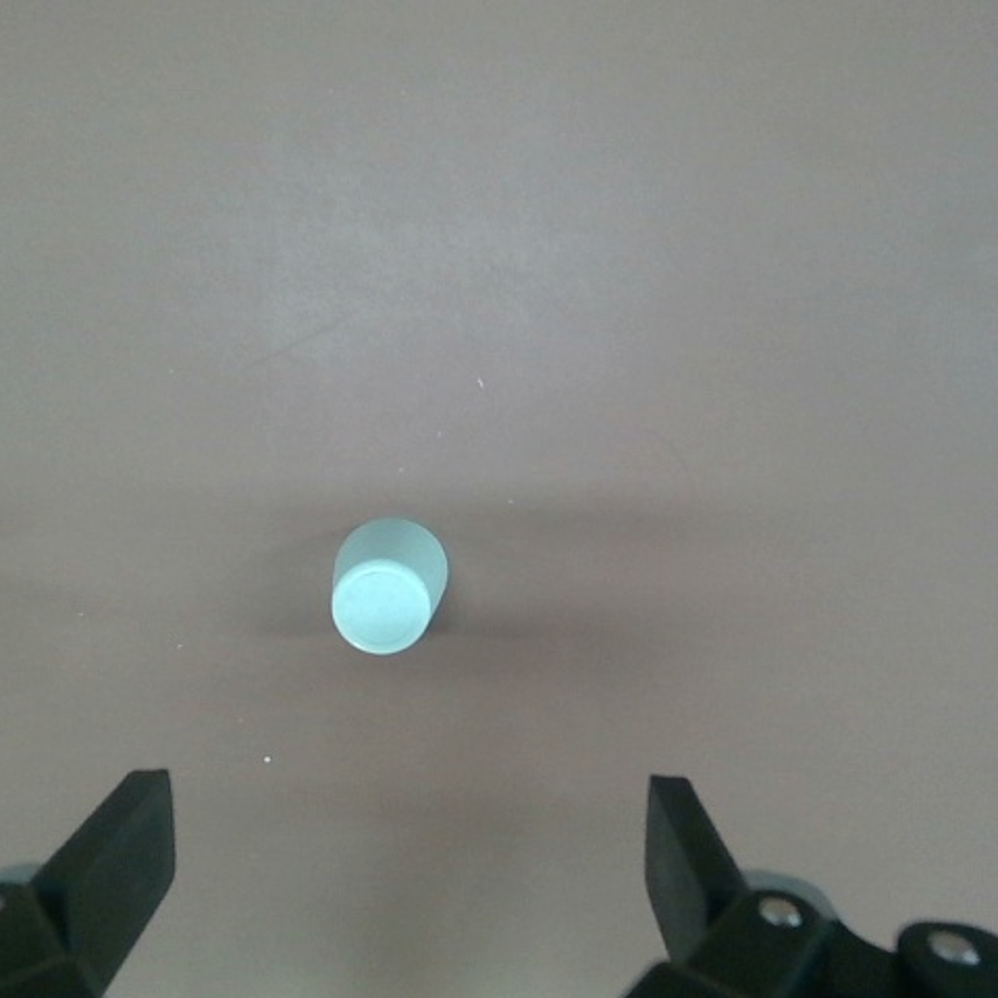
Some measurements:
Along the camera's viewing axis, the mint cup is 45.0 cm out.
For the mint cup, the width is 6.2 cm.
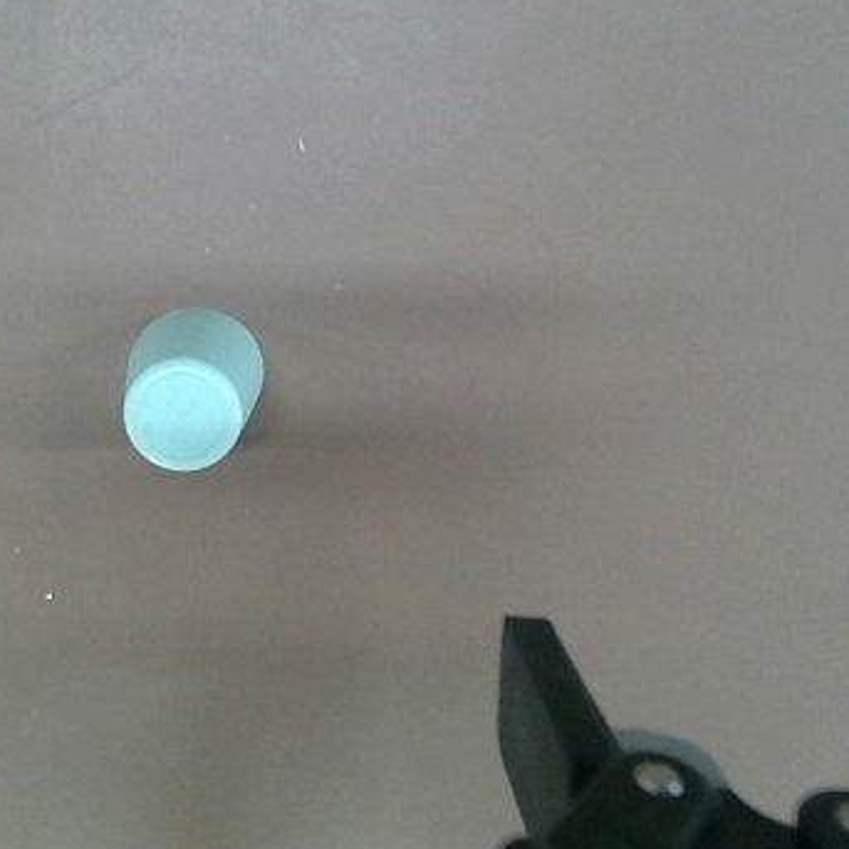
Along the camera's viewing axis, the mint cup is 44.6 cm out.
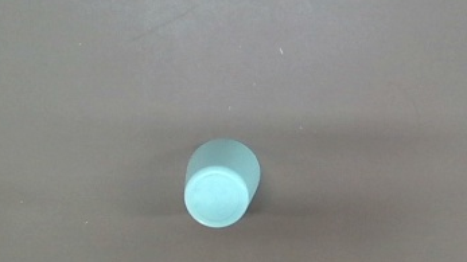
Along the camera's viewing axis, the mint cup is 44.7 cm out.
